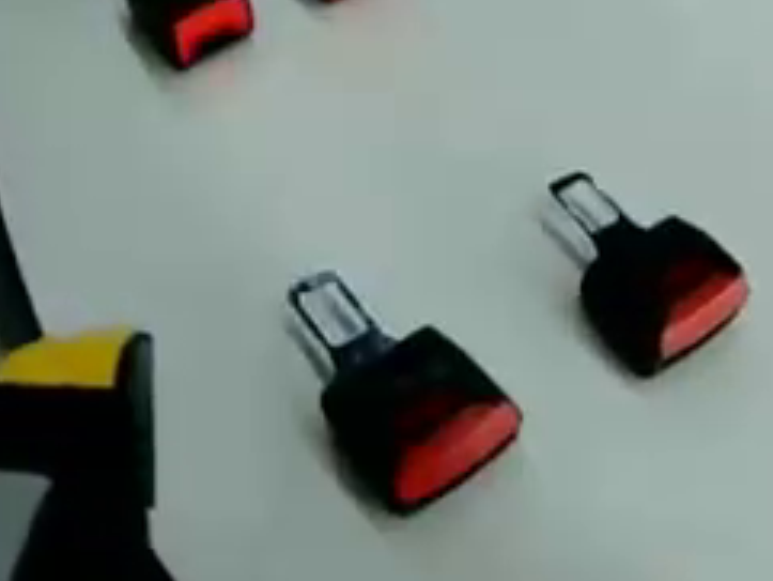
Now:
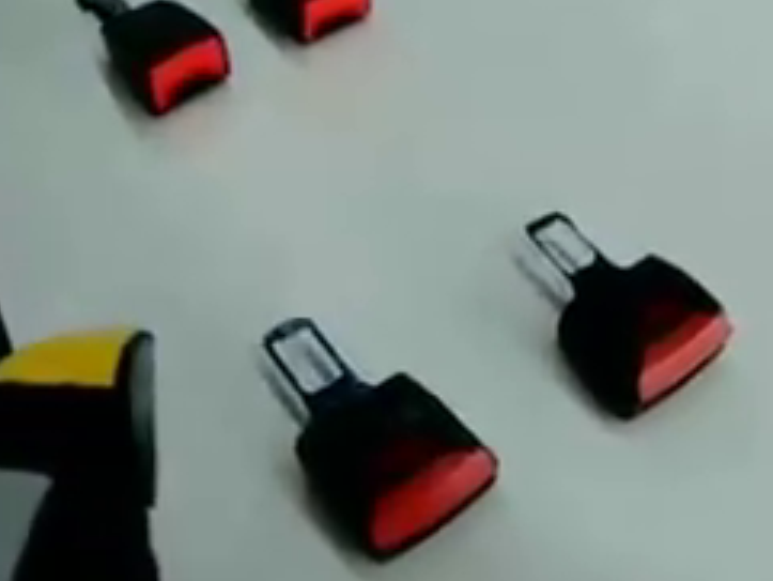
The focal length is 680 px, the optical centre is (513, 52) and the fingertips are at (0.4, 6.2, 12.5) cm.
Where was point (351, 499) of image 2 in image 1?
[375, 453]
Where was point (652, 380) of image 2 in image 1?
[674, 338]
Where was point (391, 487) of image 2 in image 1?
[415, 441]
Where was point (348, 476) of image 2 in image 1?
[372, 431]
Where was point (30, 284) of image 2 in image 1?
[49, 240]
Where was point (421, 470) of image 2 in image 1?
[445, 424]
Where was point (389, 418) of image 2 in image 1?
[414, 373]
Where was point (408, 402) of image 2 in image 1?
[434, 356]
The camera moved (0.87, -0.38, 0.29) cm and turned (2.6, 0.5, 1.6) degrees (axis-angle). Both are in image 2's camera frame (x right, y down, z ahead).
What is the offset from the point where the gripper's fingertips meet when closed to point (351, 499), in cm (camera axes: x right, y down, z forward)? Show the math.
Same point in image 1: (375, 453)
Lens distortion: too large to triangulate
Depth ~ 16.1 cm
Right of the camera ~ -4.7 cm
Down from the camera ~ 12.9 cm
Offset = (right, down, depth) - fingertips = (-4.7, 12.9, 16.1) - (0.4, 6.2, 12.5) = (-5.1, 6.7, 3.6) cm
Between the fingers? no
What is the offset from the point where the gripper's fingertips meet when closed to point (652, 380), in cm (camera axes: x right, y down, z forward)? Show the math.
Same point in image 1: (674, 338)
Lens distortion: large, but it has little effect on this depth
Corrected for the turn = (674, 338) rotated by (-2.6, -0.5, -1.6) degrees = (679, 370)
Parallax in x = 679 - 652 = 27 px
Pixels from centre = 679 - 513 = 166 px
Depth = (focal length * move right - pixels from centre * move ahead) / parallax = (680 * 0.87 - 166 * 0.29) / 27 = (591.6 - 48.14) / 27 = 543.46 / 27 = 20.1 cm
Right of the camera ~ 4.6 cm
Down from the camera ~ 10.7 cm
Offset = (right, down, depth) - fingertips = (4.6, 10.7, 20.1) - (0.4, 6.2, 12.5) = (4.2, 4.5, 7.6) cm
Between the fingers? no
